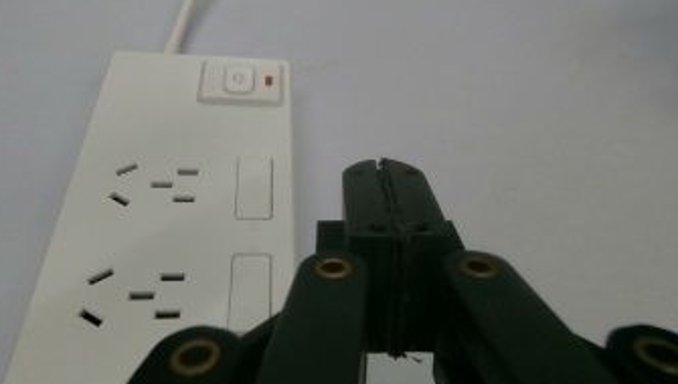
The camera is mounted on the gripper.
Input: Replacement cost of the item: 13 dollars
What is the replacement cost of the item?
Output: The replacement cost is 13 dollars.
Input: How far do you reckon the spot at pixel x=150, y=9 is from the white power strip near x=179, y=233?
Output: The white power strip near x=179, y=233 lies at a distance from the spot at pixel x=150, y=9 of about 172 mm.
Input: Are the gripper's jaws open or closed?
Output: They are closed.
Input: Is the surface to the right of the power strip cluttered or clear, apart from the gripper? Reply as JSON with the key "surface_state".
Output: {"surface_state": "clear"}
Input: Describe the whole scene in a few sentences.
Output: A white power strip with several slotted sockets lies on a plain, pale surface, with its cord running off the top of the photo. A dark gripper with brass-coloured rings at its joints reaches in from the bottom. The rest of the surface looks empty.
